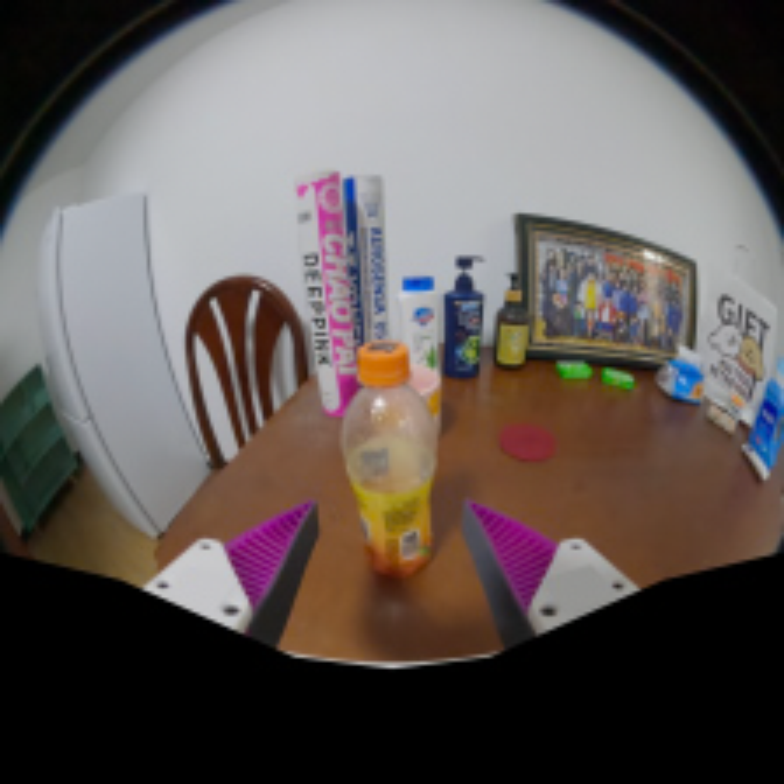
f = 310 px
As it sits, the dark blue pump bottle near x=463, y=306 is 17 centimeters tall.
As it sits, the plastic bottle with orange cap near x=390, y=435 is 21 centimeters tall.
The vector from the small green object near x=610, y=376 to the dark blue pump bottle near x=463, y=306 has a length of 38 centimeters.
